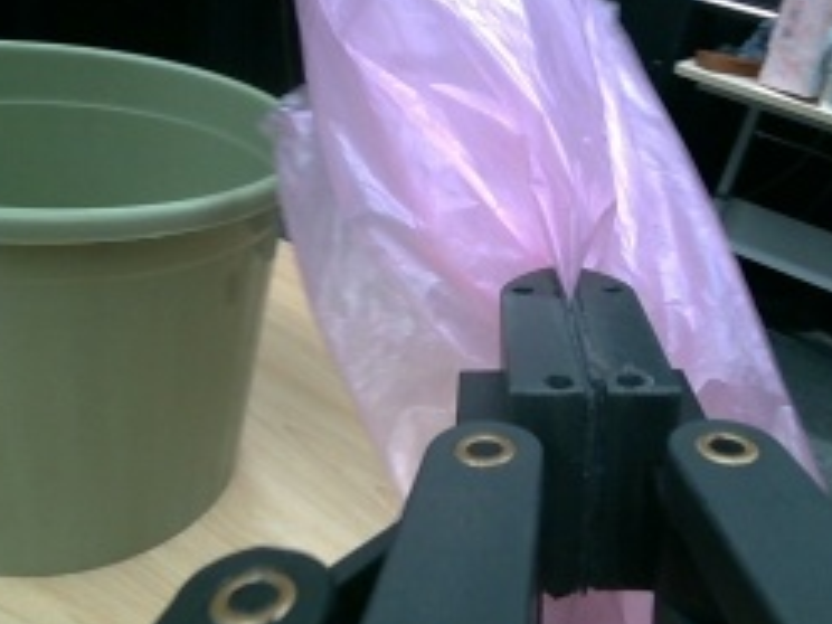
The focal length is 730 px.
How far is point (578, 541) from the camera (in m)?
0.080
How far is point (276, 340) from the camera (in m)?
0.536
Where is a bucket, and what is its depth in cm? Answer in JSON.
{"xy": [8, 306], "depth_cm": 25.4}
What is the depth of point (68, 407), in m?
0.288
